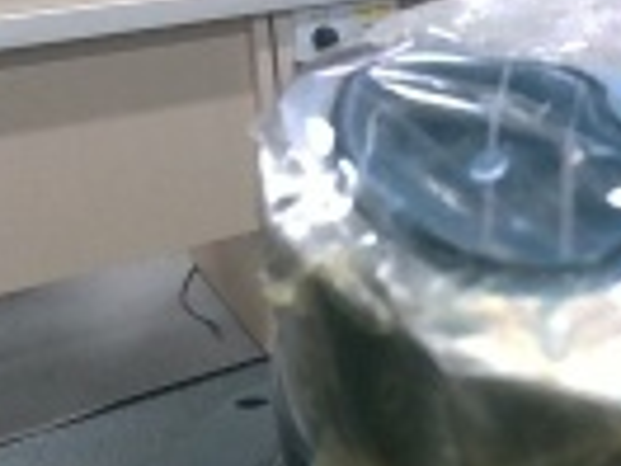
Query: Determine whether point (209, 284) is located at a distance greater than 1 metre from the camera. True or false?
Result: true
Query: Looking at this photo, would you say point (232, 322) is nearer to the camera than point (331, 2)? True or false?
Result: false
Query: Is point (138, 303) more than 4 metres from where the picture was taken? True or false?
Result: false
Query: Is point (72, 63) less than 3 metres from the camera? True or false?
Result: true
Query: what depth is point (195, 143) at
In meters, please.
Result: The camera is separated from point (195, 143) by 1.67 metres.
